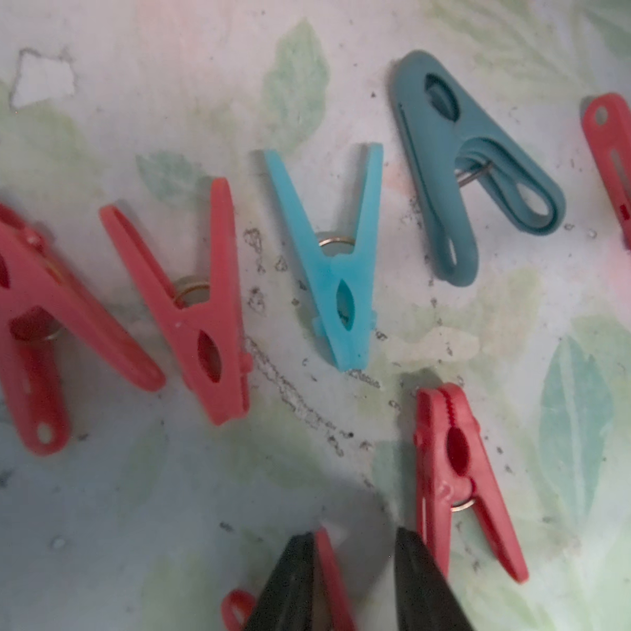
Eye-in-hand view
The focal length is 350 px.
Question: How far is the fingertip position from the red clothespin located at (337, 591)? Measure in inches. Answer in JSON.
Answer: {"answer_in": 0.6}

